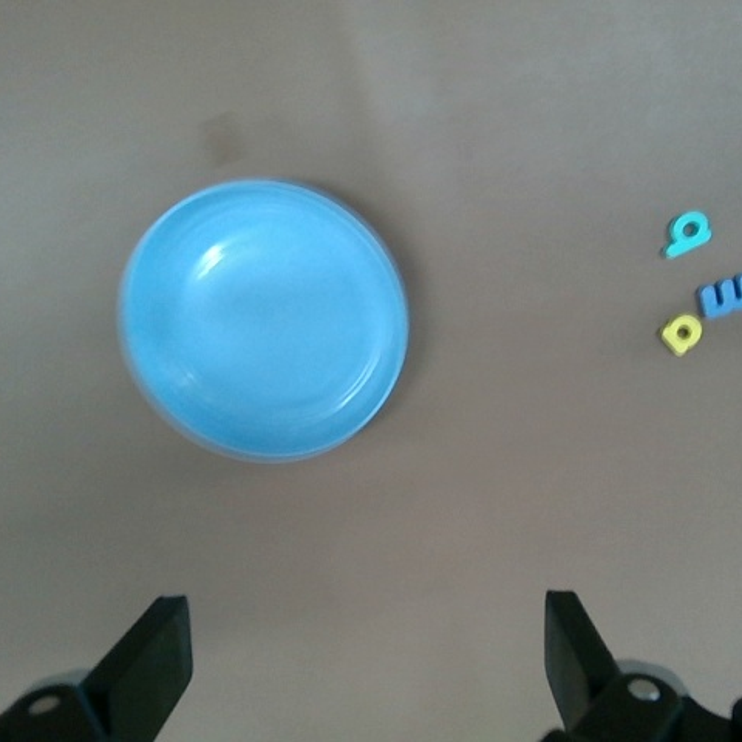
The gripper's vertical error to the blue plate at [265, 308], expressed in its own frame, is 8.8cm up.
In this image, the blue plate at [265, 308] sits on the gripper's left.
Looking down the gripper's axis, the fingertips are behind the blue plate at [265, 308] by 27.7cm.
